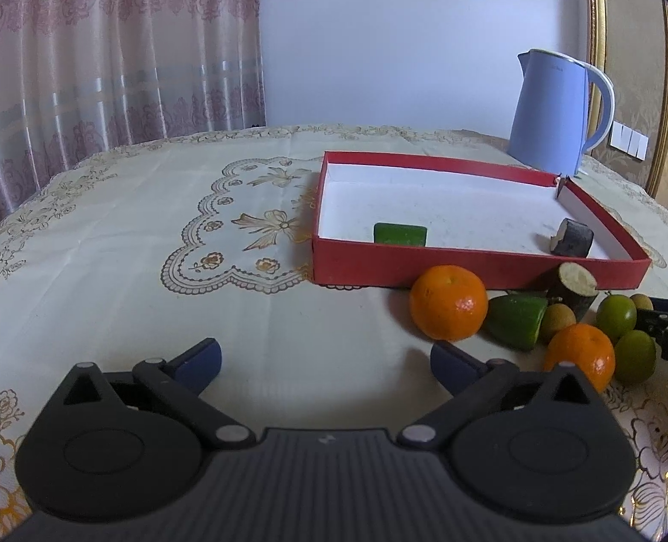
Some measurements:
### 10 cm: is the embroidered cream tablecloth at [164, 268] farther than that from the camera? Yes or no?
yes

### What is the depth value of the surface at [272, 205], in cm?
29.8 cm

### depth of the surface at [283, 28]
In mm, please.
977 mm

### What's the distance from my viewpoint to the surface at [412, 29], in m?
0.861 m

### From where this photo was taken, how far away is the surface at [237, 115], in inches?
45.5 in

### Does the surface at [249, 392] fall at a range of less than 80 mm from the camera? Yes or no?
no

